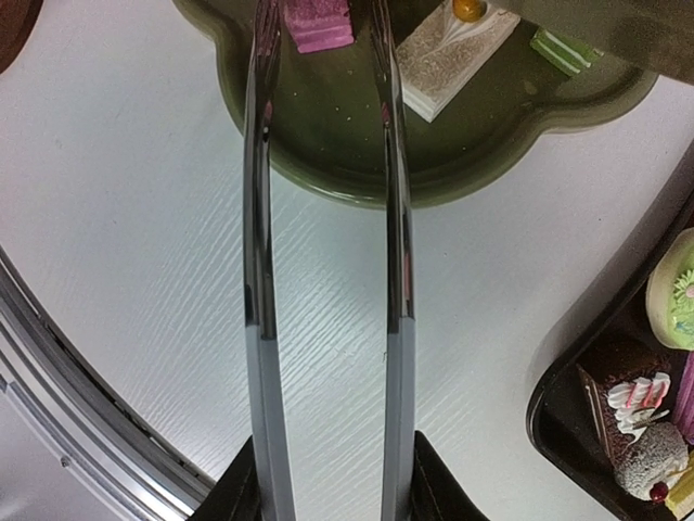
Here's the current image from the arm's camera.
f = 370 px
<question>To reach the pink cake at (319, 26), what x, y, z offset in centimetres should be added to the fingertip position? Axes are the camera's: x right, y down, z forward.</question>
<answer>(-0.8, -15.3, 4.5)</answer>
